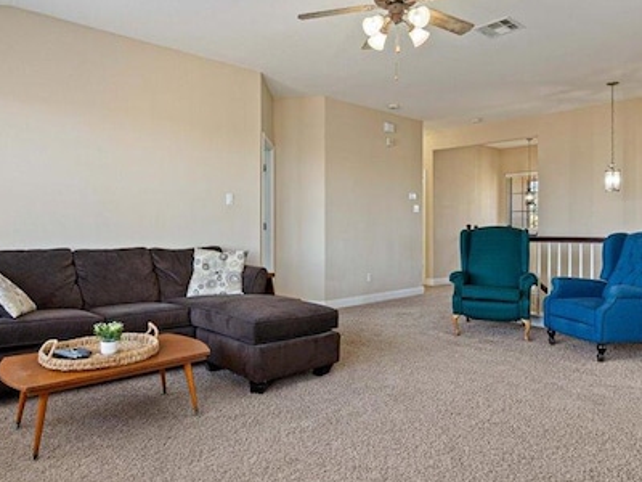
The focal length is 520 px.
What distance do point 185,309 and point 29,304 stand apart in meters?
1.05

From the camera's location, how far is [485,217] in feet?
33.2

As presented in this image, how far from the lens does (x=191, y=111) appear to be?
504 cm

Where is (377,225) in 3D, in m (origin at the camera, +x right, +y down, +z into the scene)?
(0.80, -0.22, 7.45)

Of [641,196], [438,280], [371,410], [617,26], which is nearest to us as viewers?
[371,410]

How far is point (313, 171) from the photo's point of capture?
6.71 m

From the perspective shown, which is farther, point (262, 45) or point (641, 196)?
point (641, 196)

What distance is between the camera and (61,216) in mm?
4232

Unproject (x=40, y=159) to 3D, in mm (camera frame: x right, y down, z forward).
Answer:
(-2241, -651, 4105)

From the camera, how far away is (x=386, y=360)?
4.18 metres

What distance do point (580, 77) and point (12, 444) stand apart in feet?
20.5

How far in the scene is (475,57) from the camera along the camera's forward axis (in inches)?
202

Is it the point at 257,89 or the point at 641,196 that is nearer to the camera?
the point at 257,89

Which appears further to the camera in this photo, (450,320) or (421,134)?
(421,134)

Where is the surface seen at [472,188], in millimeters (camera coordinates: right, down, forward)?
(2870, -1002, 9978)

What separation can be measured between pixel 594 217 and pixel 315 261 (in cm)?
399

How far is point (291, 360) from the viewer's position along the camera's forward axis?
11.4 feet

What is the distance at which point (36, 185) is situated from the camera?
4.09 meters

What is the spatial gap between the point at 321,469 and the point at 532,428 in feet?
3.99

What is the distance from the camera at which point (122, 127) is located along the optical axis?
4.55m

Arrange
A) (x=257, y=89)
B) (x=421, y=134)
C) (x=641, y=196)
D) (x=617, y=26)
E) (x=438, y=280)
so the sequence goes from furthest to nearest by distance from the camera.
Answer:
(x=438, y=280) > (x=421, y=134) > (x=641, y=196) > (x=257, y=89) > (x=617, y=26)

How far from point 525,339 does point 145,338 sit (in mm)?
3522

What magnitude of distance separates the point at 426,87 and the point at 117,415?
497cm
